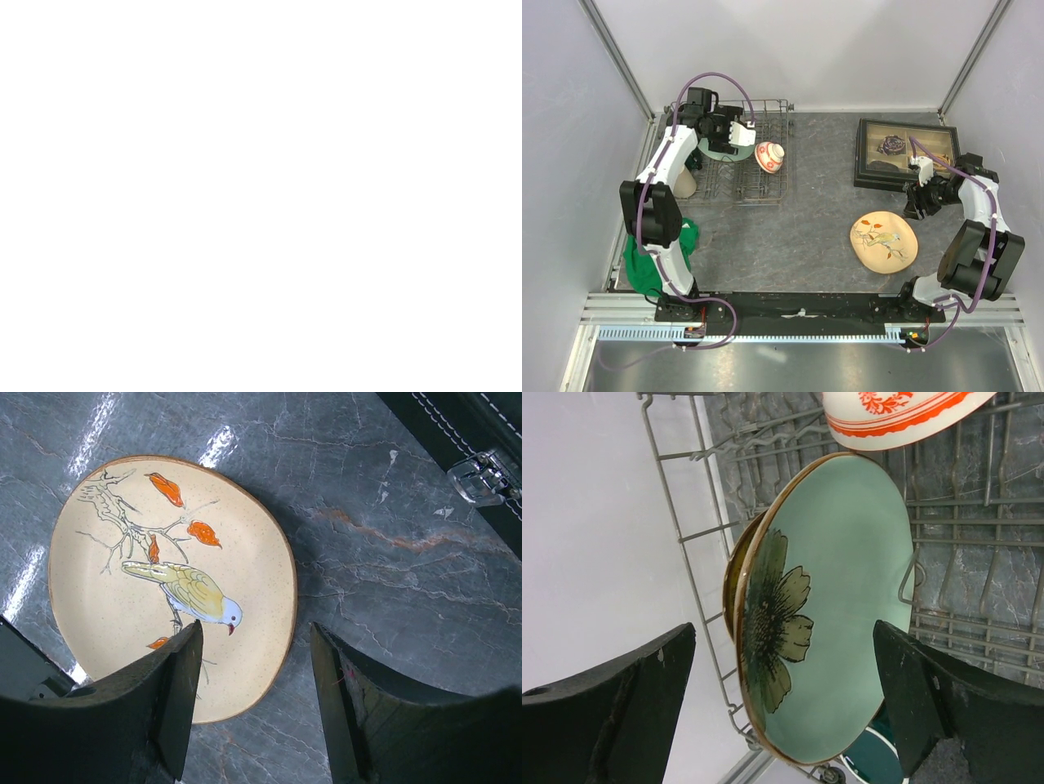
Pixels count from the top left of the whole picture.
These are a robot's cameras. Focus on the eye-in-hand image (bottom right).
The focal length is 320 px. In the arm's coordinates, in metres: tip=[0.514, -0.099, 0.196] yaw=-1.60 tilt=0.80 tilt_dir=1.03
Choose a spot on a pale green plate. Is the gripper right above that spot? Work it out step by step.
Pale green plate: pixel (840, 597)
Spot straight below the gripper: (928, 532)
Offset right in the picture ≈ -0.017 m
Offset up in the picture ≈ -0.025 m
Picture right, in the arm's axes = (cos(yaw), sin(yaw)) = (cos(-1.60), sin(-1.60)) = (-0.029, -1.000)
Picture up, in the arm's axes = (-sin(yaw), cos(yaw)) = (1.000, -0.029)
Move = offset right × picture right + offset up × picture up = -0.017 × (-0.029, -1.000) + (-0.025) × (1.000, -0.029) = (-0.025, 0.018) m
Goal = tip + move = (0.514, -0.099) + (-0.025, 0.018) = (0.489, -0.081) m
Length of the move = √((-0.025)² + 0.018²) = 0.031 m
Lined up (within 0.02 m)? 0.031 ≥ 0.02, so no
